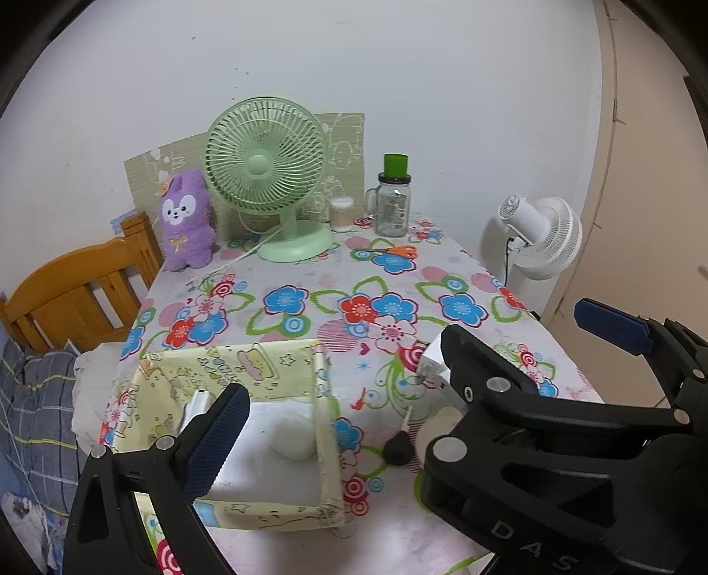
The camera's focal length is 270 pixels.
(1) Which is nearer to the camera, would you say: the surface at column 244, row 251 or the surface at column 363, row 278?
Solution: the surface at column 363, row 278
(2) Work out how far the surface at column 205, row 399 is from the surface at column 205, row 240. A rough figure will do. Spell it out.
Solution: forty-one centimetres
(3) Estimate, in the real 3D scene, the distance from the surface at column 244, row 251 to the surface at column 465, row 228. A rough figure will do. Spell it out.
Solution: sixty-eight centimetres
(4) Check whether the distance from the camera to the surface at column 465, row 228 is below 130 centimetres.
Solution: yes
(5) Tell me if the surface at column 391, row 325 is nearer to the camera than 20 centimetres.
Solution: no
